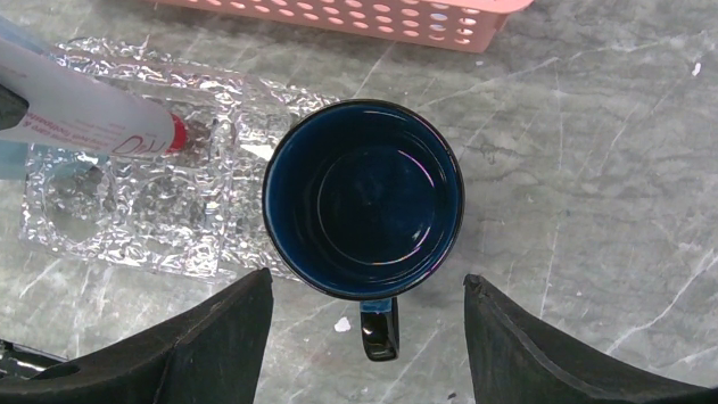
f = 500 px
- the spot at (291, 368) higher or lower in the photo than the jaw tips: lower
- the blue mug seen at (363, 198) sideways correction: 0.7 centimeters to the left
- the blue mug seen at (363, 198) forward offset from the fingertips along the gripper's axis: 11.8 centimeters
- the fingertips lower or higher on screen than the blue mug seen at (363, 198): lower
